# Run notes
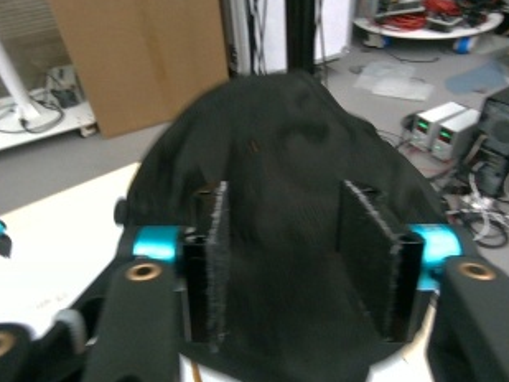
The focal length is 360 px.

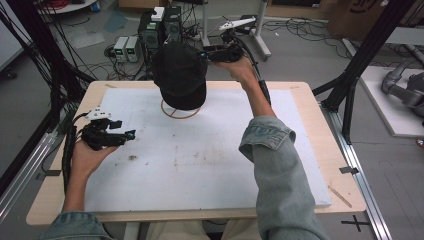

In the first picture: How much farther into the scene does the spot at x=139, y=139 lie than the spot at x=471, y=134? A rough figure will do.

0.6 m

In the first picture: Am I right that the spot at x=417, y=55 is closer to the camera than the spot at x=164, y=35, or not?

No

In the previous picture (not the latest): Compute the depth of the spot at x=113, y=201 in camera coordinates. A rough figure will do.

0.5 m

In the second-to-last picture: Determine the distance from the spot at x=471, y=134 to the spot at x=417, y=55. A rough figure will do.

1.2 m

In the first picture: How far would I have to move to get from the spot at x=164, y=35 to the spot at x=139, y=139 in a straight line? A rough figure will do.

0.5 m

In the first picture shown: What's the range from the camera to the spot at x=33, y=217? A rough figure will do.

0.5 m

